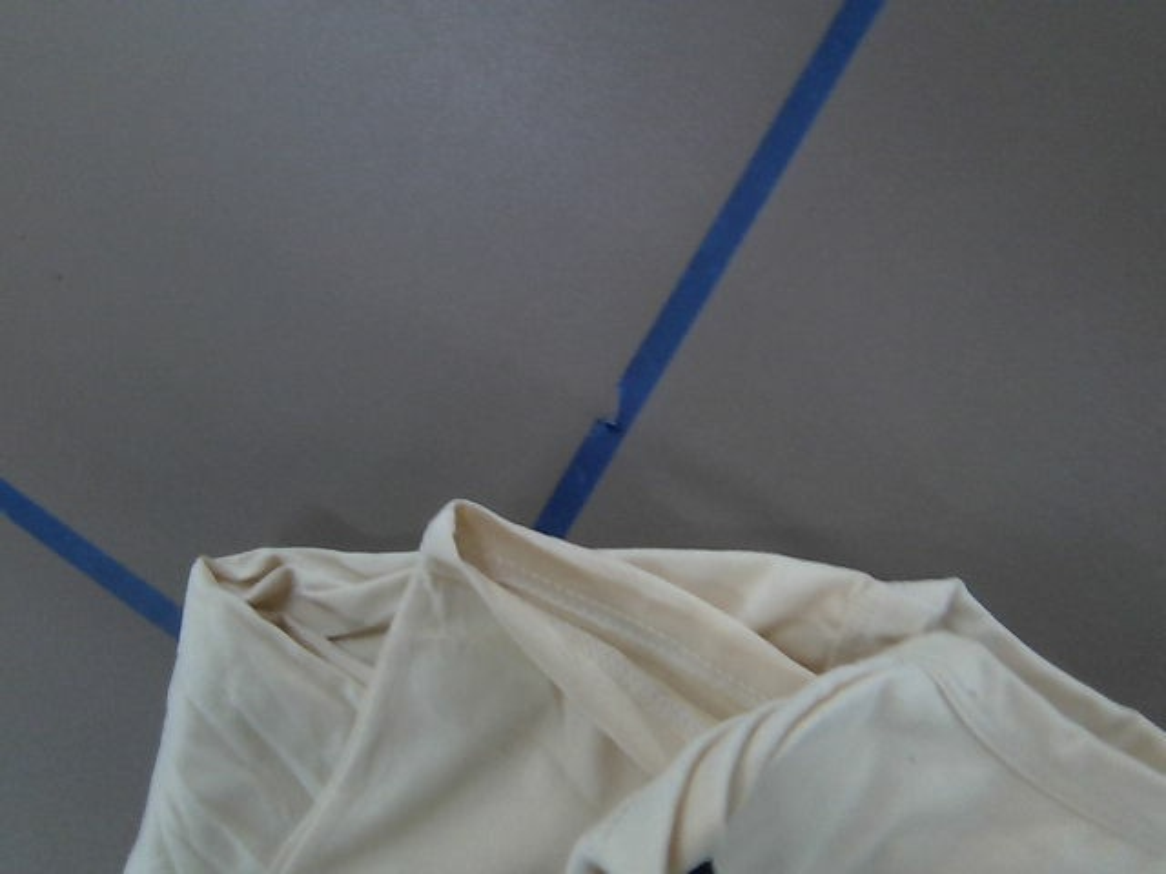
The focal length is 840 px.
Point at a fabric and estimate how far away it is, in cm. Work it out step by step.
Position in the image: (512, 700)
Edges: (172, 687), (1084, 687)
Size in the image = 1084 − 172 = 912 px
Real size ≈ 25.1 cm
Depth = focal length × real size / size in the image = 840 × 25.1 / 912 = 23.1 cm
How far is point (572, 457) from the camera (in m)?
0.239
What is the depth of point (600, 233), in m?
0.237
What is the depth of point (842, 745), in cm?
21.0
